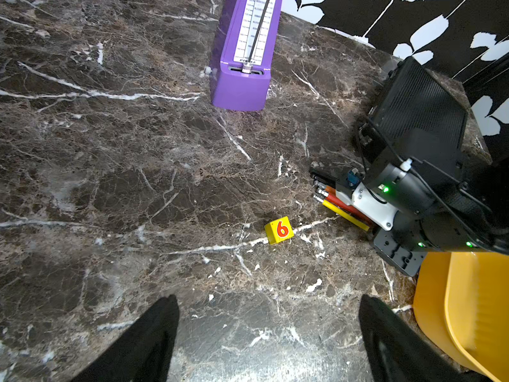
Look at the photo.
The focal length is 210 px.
Operator: The purple metronome: lateral and vertical shift needed to align the TCP? Give it in millimeters. Roughly is fine.
Robot: 35 millimetres to the left; 127 millimetres up
